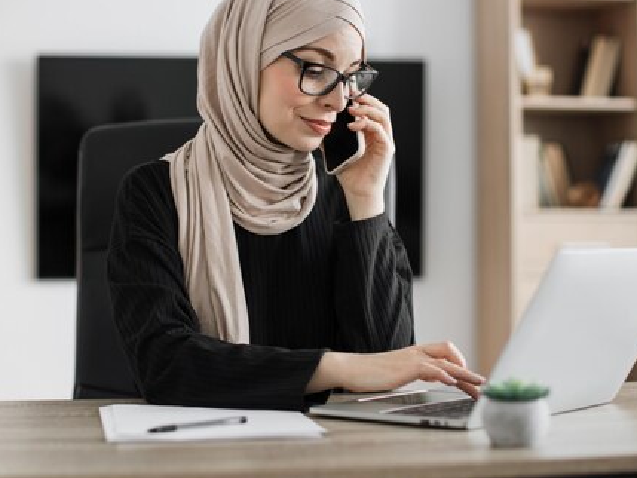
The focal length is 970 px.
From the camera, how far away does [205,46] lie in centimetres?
172

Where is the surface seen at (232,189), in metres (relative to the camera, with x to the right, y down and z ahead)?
(-0.14, -0.08, 1.59)

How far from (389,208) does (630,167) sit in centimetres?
187

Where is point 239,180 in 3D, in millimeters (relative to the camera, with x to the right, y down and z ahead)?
(-129, -96, 1587)

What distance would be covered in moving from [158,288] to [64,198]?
2.12 metres

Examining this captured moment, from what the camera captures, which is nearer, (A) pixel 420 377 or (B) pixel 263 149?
(A) pixel 420 377

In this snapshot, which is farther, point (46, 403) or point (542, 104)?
point (542, 104)

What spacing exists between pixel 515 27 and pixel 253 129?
201 centimetres

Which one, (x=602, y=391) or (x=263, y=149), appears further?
(x=263, y=149)

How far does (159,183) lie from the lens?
156 centimetres

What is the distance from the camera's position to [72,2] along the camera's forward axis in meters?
3.41

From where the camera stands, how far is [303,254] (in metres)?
1.63

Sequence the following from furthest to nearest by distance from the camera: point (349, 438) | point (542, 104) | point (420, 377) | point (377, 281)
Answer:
1. point (542, 104)
2. point (377, 281)
3. point (420, 377)
4. point (349, 438)

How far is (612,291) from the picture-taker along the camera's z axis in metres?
1.15

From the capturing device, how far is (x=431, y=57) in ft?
12.0

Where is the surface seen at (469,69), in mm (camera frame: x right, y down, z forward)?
(570, -641, 3673)

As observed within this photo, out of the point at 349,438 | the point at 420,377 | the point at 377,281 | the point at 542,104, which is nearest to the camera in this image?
the point at 349,438

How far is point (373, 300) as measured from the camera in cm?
159

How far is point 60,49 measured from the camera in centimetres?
341

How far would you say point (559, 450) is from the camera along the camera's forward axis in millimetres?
990

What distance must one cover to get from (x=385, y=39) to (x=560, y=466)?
2836 mm

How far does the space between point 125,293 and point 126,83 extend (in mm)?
2139

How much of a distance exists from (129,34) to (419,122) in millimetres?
1103
